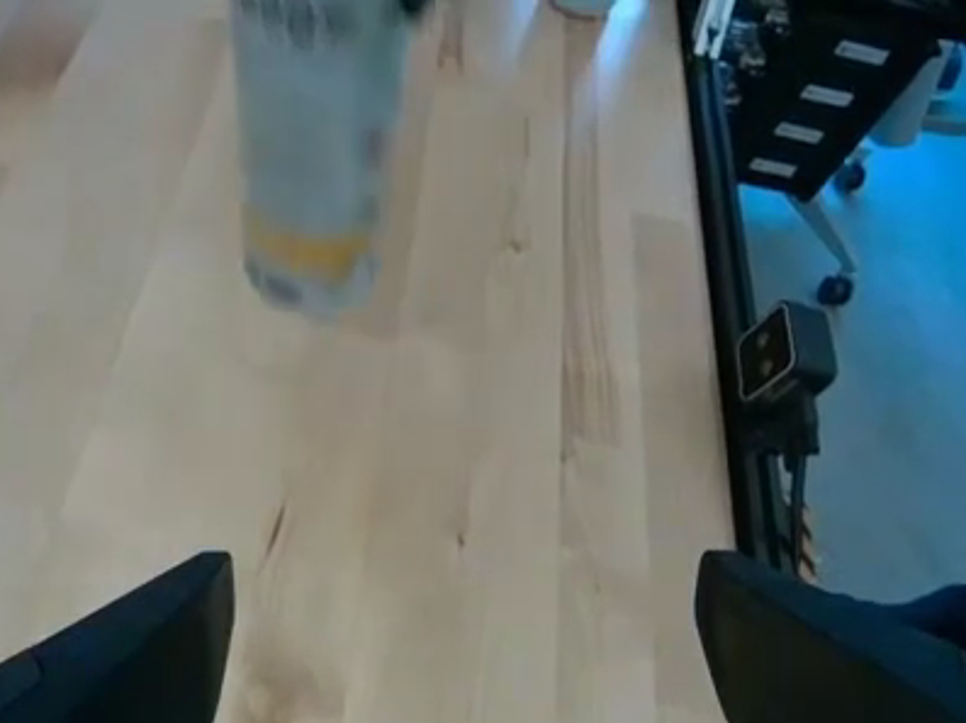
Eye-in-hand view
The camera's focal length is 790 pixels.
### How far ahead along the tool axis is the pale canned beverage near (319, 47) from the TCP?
Around 0.152 m forward.

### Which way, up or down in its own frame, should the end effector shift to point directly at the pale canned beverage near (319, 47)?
Move up.

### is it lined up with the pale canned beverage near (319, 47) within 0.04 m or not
Nope

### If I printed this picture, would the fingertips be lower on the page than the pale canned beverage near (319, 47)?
Yep.

